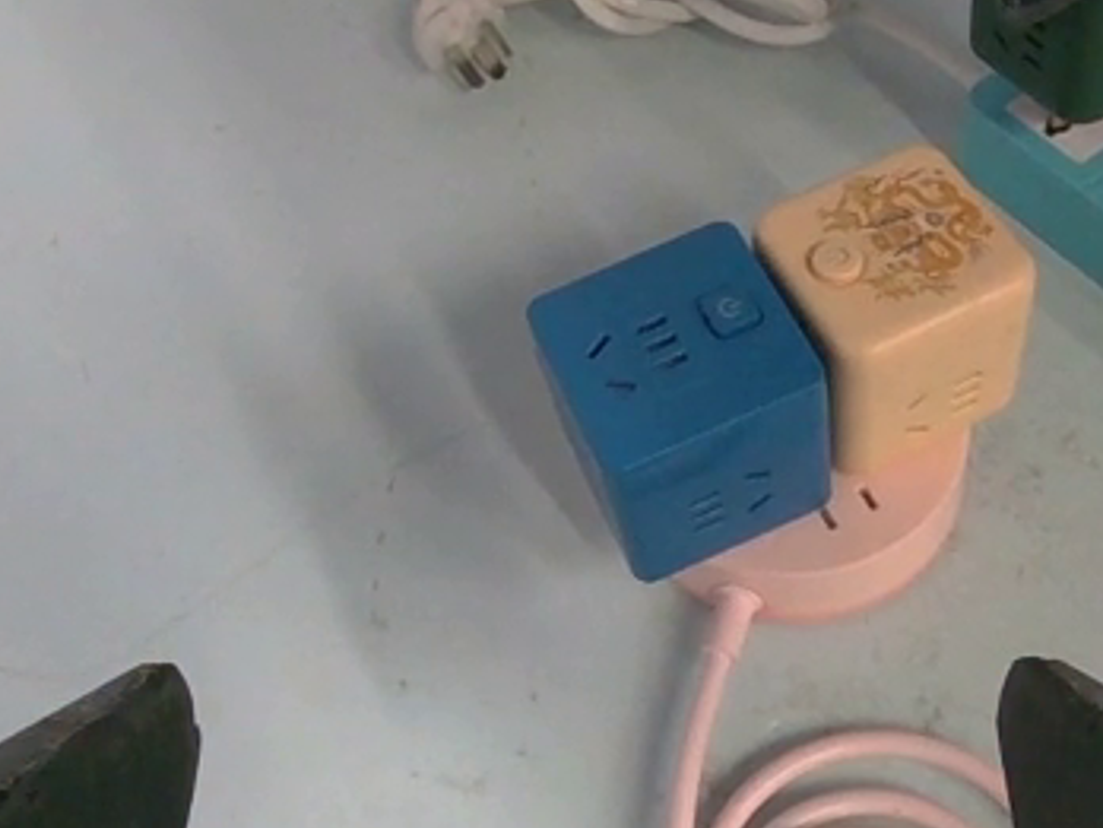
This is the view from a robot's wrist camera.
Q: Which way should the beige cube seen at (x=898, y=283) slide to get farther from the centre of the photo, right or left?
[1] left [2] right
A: [2]
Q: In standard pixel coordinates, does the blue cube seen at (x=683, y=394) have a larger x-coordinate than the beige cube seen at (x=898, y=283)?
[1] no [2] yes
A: [1]
